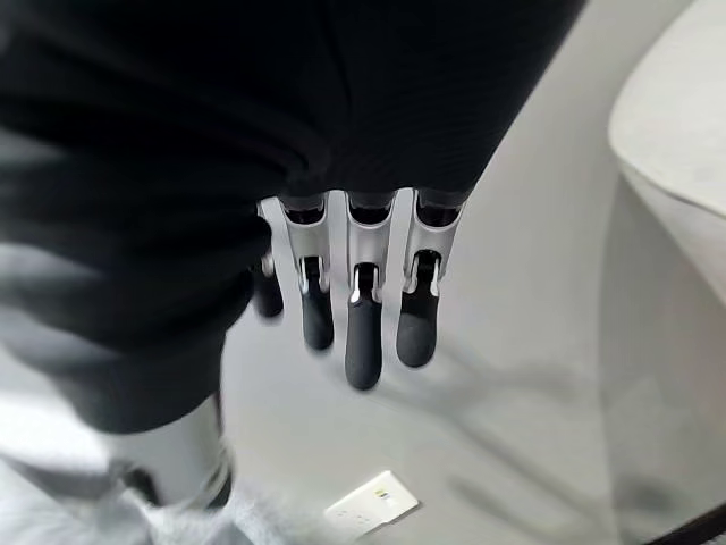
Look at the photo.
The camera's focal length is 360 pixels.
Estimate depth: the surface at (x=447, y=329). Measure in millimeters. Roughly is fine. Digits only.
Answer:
464
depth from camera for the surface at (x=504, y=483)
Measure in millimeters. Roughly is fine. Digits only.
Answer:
533
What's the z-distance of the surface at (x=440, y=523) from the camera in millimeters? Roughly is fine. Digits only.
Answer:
574
